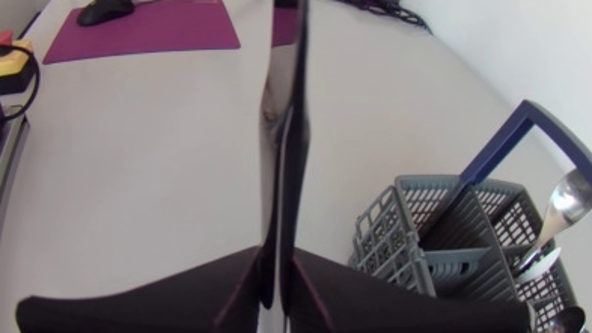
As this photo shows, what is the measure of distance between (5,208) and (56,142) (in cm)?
10.9

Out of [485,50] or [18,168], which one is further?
[485,50]

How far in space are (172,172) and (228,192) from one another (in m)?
0.07

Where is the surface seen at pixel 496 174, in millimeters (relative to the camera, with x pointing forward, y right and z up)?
(475, 316, -12)

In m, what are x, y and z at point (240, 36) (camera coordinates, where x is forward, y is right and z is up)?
(0.593, -0.101, 0.239)

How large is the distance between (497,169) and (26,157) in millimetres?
667

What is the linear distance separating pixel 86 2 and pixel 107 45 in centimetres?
27.6

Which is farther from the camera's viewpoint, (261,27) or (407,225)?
(261,27)

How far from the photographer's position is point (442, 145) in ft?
1.61

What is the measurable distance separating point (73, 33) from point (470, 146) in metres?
0.73

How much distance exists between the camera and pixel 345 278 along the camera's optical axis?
0.07 metres

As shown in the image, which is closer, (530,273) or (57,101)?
(530,273)

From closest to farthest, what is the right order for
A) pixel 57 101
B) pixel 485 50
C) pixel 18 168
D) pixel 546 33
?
pixel 18 168
pixel 57 101
pixel 546 33
pixel 485 50

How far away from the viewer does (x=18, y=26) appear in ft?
5.62

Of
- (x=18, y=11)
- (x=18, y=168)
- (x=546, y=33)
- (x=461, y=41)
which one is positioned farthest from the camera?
(x=18, y=11)

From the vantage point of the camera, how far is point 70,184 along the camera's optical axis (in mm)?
307

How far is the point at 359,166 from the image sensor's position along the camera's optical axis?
416 millimetres

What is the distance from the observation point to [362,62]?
24.26 inches

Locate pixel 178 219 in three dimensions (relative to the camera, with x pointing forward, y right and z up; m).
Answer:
(0.313, -0.112, -0.051)

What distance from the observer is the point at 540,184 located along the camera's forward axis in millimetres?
488

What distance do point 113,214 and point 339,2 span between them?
2.664 feet

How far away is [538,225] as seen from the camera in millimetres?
241

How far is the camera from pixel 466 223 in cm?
25.1
